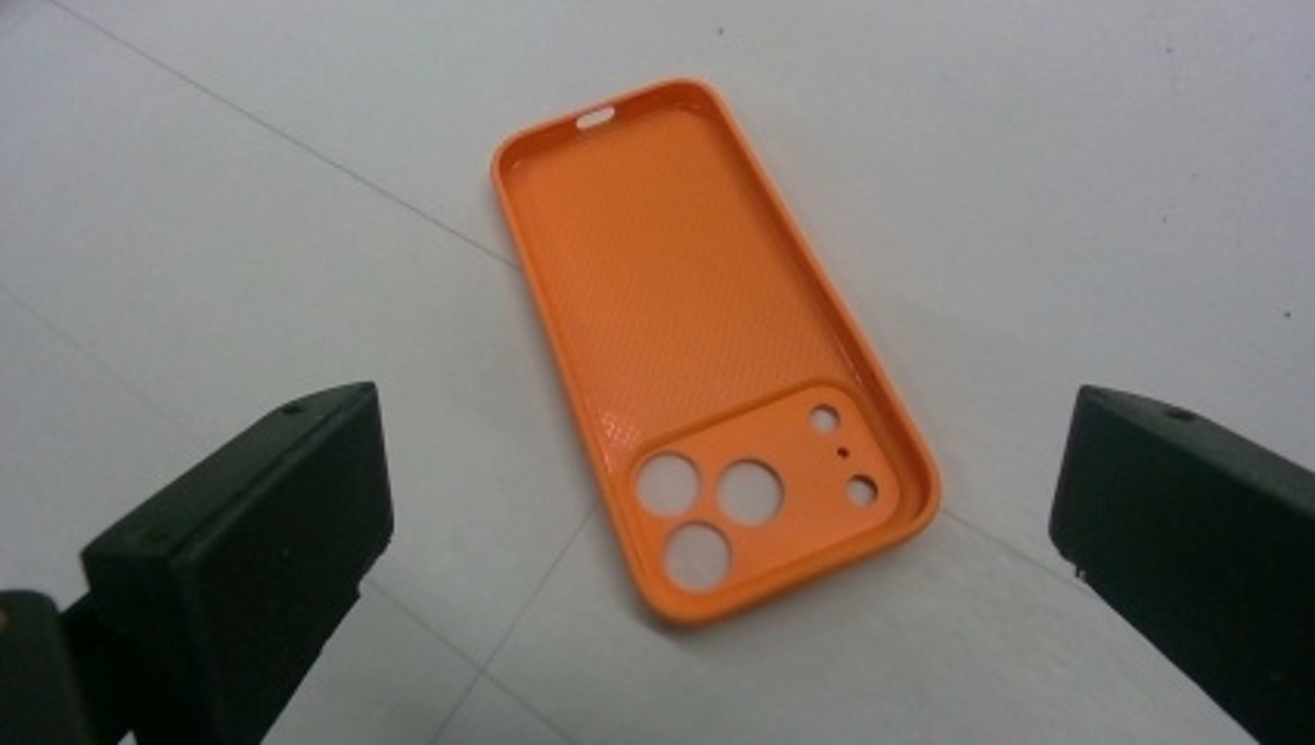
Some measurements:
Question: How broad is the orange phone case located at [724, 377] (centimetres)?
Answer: 7.7 centimetres

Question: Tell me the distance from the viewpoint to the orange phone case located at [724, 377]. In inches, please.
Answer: 7.2 inches

